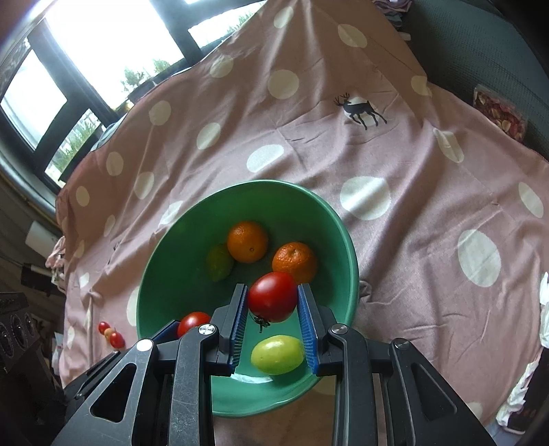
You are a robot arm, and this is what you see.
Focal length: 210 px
1. Looking at this photo, what's the depth of the surface at [299, 182], in cm? Answer in a sentence.
The picture puts the surface at [299, 182] at a depth of 27.8 cm.
2. Looking at this photo, what's the depth of the surface at [285, 257], in cm? Answer in a sentence.
The picture puts the surface at [285, 257] at a depth of 19.1 cm.
3. Looking at this photo, what's the depth of the surface at [365, 318], in cm? Answer in a sentence.
The picture puts the surface at [365, 318] at a depth of 16.7 cm.
4. Looking at this photo, what's the depth of the surface at [100, 246], in cm? Answer in a sentence.
The picture puts the surface at [100, 246] at a depth of 46.1 cm.
5. Looking at this photo, what's the depth of the surface at [228, 194], in cm? Answer in a sentence.
The picture puts the surface at [228, 194] at a depth of 21.2 cm.
6. Looking at this photo, what's the depth of the surface at [92, 212], in cm? Answer in a sentence.
The picture puts the surface at [92, 212] at a depth of 49.5 cm.
